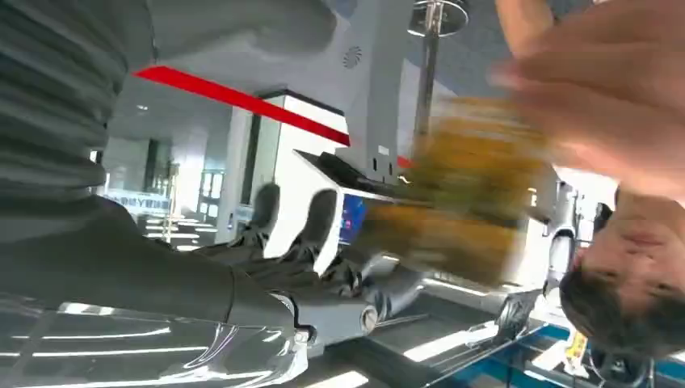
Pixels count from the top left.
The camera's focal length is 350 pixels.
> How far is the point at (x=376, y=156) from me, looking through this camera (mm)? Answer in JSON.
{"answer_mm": 1313}
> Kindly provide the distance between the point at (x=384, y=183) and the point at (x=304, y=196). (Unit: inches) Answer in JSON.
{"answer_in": 93.9}
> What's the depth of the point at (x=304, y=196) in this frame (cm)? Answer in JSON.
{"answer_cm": 365.3}
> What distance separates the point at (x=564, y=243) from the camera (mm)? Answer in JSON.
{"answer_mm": 1571}
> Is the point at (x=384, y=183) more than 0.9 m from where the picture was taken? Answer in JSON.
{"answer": true}
